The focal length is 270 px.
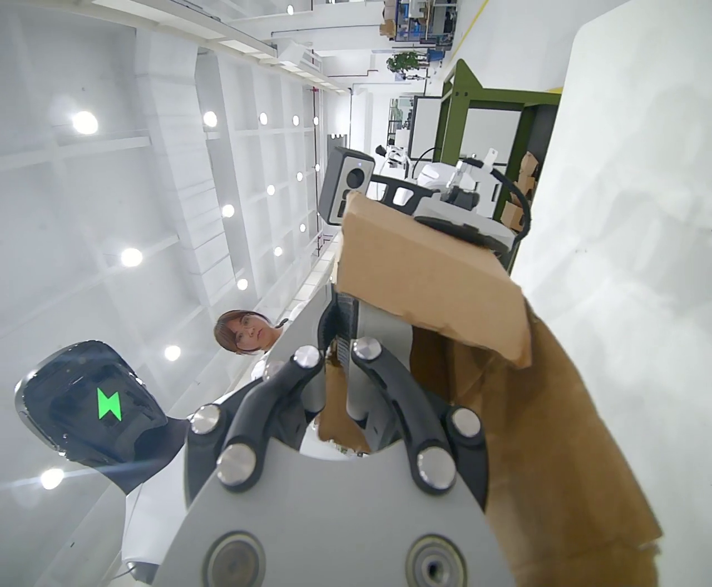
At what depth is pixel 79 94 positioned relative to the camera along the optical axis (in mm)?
2785

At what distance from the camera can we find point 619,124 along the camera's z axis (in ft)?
1.023

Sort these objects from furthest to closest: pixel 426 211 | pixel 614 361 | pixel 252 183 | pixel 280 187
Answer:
1. pixel 280 187
2. pixel 252 183
3. pixel 614 361
4. pixel 426 211

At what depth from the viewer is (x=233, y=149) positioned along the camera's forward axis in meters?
4.560

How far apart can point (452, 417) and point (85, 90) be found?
4808 mm

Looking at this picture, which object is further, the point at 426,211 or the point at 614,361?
the point at 614,361

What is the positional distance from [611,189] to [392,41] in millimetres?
5248

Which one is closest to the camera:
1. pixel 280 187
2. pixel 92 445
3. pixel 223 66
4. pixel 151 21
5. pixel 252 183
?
pixel 92 445

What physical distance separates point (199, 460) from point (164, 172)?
4.877 metres

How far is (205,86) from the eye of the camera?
414.3 cm

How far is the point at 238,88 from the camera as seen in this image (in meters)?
4.504

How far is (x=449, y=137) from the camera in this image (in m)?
0.782

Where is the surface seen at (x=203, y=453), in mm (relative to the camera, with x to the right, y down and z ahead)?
(-36, 42, 62)

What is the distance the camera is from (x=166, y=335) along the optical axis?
13.449 ft

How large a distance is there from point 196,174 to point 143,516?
4823 mm

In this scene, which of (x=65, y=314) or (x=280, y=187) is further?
(x=280, y=187)

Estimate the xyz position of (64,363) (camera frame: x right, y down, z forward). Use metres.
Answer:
(-0.448, 0.130, 0.380)

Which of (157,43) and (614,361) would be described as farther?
(157,43)

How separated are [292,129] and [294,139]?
21.4 centimetres

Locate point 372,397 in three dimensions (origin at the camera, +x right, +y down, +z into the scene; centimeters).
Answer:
(0.7, 3.7, 8.3)

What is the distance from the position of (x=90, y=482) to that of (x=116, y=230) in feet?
10.451

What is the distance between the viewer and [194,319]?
4.491 meters

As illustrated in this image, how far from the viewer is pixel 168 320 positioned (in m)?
4.177
